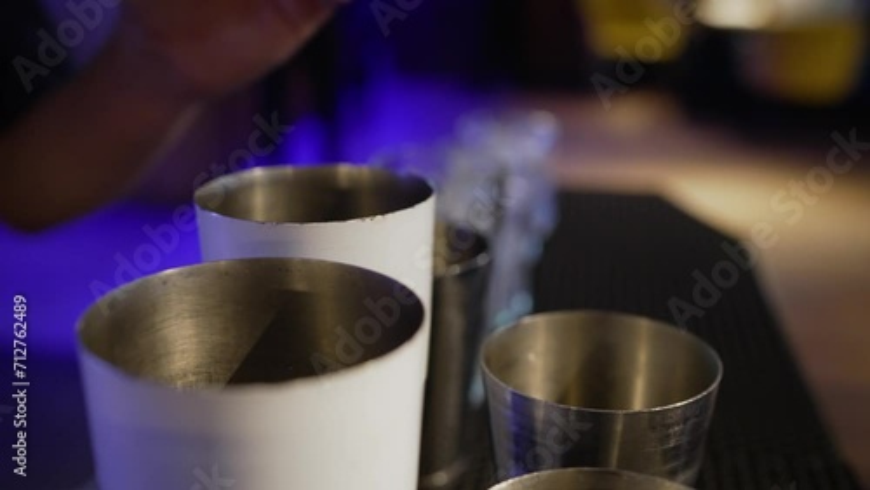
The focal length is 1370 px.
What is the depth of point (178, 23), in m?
0.576
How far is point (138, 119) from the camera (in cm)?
61.8
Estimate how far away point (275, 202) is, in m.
0.498
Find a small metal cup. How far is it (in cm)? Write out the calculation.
Pixel: (599, 395)
Edge pixels: (486, 386), (714, 402)
Size in pixels = sqrt((714 - 486)^2 + (402 - 386)^2) = 229 px
Actual size: about 7.8 cm
Distance = focal length * actual size / size in pixels = 1370 * 7.8 / 229 = 46.7 cm
